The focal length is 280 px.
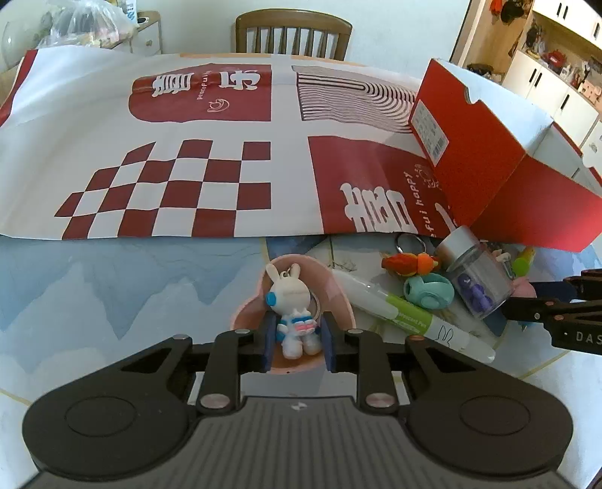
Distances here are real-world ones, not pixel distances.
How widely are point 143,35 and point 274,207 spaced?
97.2cm

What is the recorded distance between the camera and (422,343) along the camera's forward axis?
0.088m

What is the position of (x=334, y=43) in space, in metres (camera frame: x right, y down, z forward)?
(0.149, -0.856, 0.931)

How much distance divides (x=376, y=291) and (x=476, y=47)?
3304 millimetres

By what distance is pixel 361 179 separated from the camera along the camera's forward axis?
0.829 ft

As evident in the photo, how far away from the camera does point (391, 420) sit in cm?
5.3

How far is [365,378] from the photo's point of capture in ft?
0.229

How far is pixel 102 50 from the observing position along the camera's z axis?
38.9 centimetres

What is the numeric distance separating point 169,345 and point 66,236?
0.640 ft

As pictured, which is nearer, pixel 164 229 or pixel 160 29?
pixel 164 229

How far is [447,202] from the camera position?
0.265 metres

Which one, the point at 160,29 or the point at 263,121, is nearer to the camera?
the point at 263,121

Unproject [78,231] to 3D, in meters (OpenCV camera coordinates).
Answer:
(-0.194, -0.016, 0.192)

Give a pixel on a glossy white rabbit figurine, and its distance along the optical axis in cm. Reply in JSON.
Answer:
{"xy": [291, 312], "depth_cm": 14.7}

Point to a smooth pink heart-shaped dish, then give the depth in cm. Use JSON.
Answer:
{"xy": [338, 296], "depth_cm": 15.0}

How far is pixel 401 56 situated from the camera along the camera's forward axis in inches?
39.11

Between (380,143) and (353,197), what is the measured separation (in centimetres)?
11.0

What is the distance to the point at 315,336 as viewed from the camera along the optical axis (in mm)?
140

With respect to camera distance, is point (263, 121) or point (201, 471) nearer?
point (201, 471)
